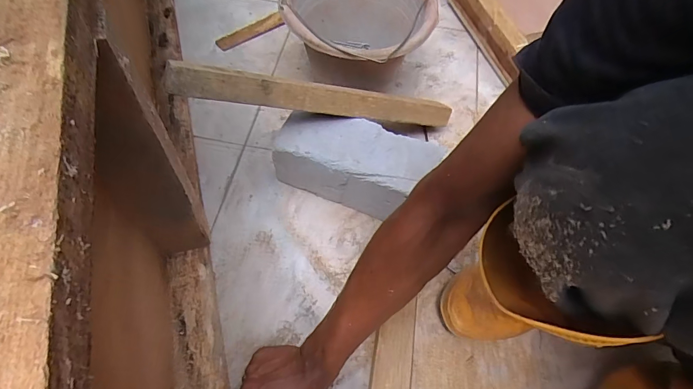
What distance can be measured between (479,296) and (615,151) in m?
0.360

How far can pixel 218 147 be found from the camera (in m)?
0.661

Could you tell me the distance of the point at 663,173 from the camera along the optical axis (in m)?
0.157

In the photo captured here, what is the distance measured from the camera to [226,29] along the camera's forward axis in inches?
31.79

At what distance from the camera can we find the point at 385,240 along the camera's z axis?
37.5 cm

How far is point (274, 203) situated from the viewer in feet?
1.982

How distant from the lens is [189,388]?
0.437 m

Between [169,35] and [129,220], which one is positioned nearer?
[129,220]

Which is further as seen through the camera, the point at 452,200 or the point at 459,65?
the point at 459,65

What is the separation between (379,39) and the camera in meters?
0.763

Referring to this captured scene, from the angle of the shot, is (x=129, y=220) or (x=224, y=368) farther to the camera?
(x=224, y=368)

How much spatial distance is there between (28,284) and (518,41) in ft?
2.571

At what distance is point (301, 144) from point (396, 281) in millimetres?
252

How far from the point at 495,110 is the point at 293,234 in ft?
1.180

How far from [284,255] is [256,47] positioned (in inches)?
17.83

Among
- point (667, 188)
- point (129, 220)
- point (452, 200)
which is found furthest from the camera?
point (129, 220)

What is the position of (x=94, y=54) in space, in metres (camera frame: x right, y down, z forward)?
(-0.151, -0.084, 0.226)

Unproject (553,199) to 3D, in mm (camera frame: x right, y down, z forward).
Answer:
(106, 3, 193)

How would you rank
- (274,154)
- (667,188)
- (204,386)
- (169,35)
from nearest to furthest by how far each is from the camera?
(667,188) → (204,386) → (274,154) → (169,35)

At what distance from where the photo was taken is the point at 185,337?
1.527ft

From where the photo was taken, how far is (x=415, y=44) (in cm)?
57.0

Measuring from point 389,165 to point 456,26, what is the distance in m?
0.464

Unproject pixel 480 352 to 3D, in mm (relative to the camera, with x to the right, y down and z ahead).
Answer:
(181, 213, 508)
